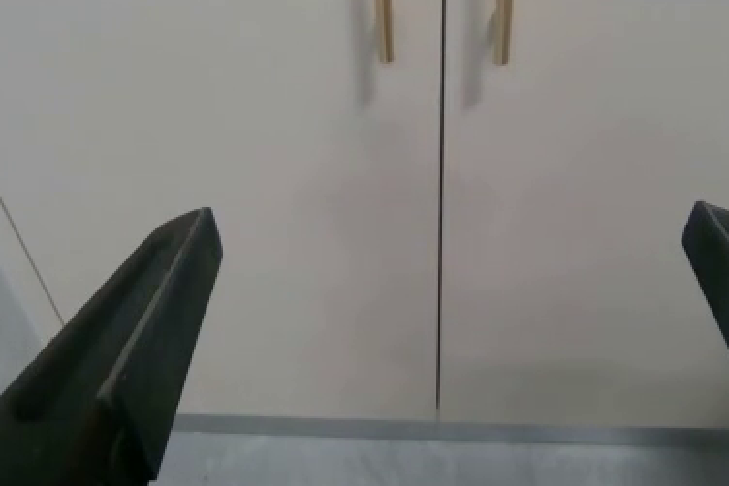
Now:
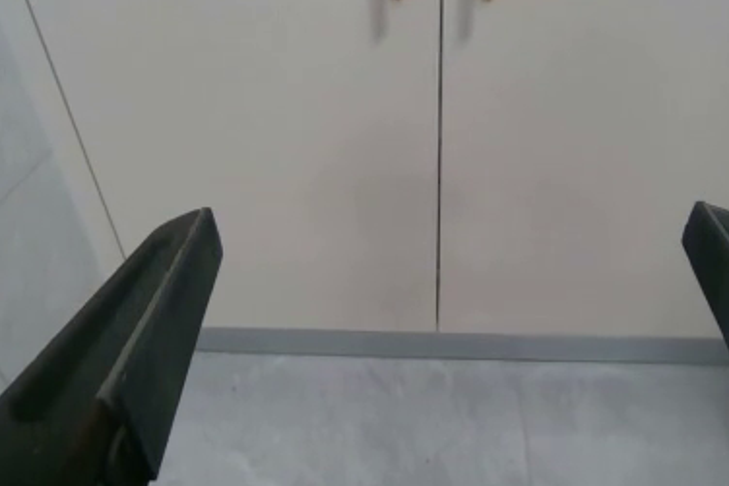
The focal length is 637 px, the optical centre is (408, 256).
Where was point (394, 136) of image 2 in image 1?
[386, 215]
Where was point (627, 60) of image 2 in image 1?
[673, 131]
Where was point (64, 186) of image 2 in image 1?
out of view
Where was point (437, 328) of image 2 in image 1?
[437, 417]
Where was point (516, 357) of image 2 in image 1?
[528, 440]
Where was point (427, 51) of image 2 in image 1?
[425, 119]
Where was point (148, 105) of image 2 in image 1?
[87, 178]
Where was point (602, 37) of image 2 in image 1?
[643, 104]
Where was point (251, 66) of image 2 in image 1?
[209, 135]
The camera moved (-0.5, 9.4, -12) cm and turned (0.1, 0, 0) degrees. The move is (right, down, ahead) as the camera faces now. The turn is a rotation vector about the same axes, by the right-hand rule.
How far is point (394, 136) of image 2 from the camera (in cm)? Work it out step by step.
In image 1: (386, 215)
Lens distortion: small
With the camera's turn undone = (386, 215) rotated by (-0.1, 0, 0) degrees = (386, 216)
Shift in y = 216 - 136 = 80 px
Pixels from centre = 216 - 256 = -40 px
Depth = (focal length × move down - pixels from centre × move ahead) / shift = (637 × 9.4 - (-40) × (-12)) / 80 = (5987.8 - 480) / 80 = 5507.8 / 80 = 68.8 cm
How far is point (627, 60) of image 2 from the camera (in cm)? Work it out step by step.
In image 1: (673, 131)
Lens distortion: small
With the camera's turn undone = (673, 131) rotated by (-0.1, 0, 0) degrees = (673, 132)
Shift in y = 132 - 60 = 72 px
Pixels from centre = 132 - 256 = -124 px
Depth = (focal length × move down - pixels from centre × move ahead) / shift = (637 × 9.4 - (-124) × (-12)) / 72 = (5987.8 - 1488) / 72 = 4499.8 / 72 = 62.5 cm
